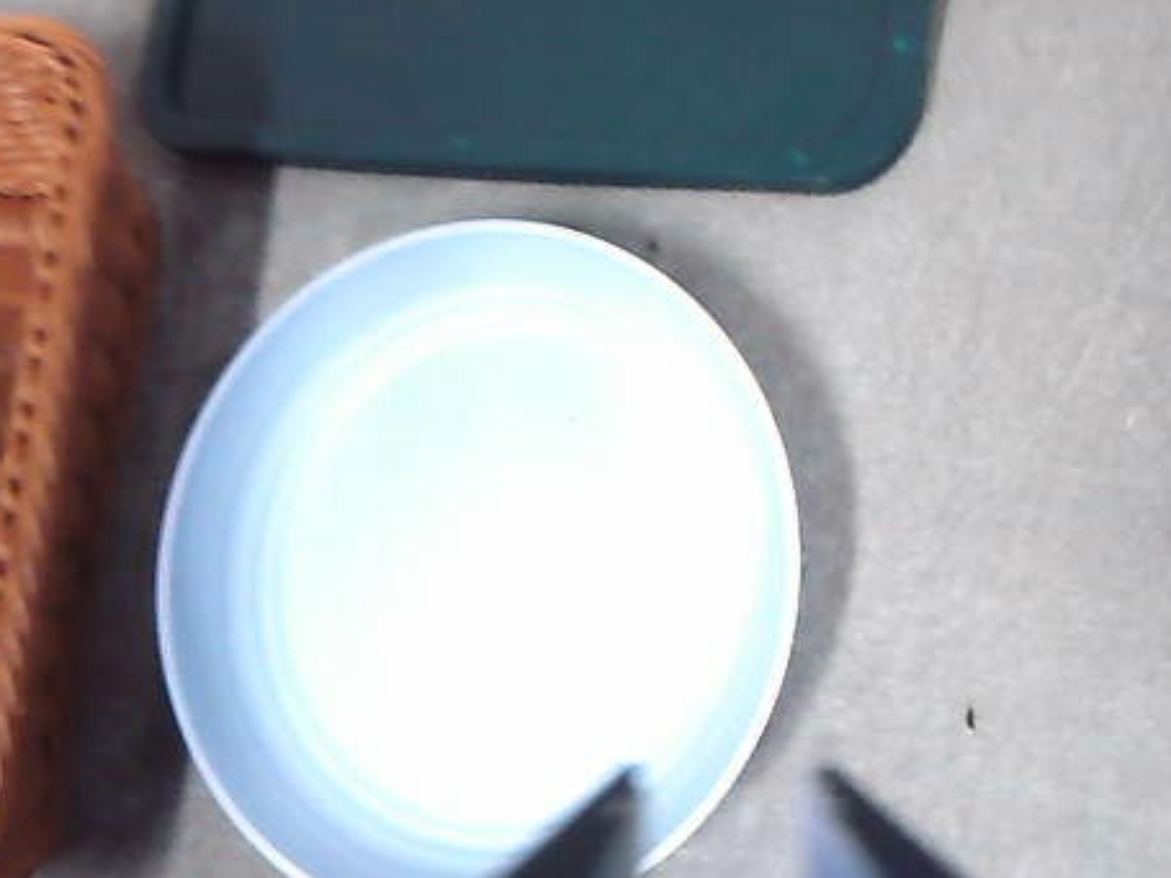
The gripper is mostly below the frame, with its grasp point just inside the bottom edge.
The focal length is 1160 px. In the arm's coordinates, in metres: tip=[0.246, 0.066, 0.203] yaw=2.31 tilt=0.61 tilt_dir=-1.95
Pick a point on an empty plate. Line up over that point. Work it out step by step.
Empty plate: at (477, 557)
Going straight down, the gripper lands at: (934, 801)
Gap right in the picture ≈ -0.135 m
Gap up in the picture ≈ 0.069 m
Picture right, in the arm's axes = (cos(yaw), sin(yaw)) = (cos(2.31), sin(2.31)) = (-0.674, 0.739)
Picture up, in the arm's axes = (-sin(yaw), cos(yaw)) = (-0.739, -0.674)
Move = gap right × picture right + gap up × picture up = -0.135 × (-0.674, 0.739) + 0.069 × (-0.739, -0.674) = (0.040, -0.146) m
Target = tip + move = (0.246, 0.066) + (0.040, -0.146) = (0.286, -0.080) m
Length of the move = √(0.040² + (-0.146)²) = 0.151 m
Lined up already (within 0.02 m)? 0.151 ≥ 0.02, so no
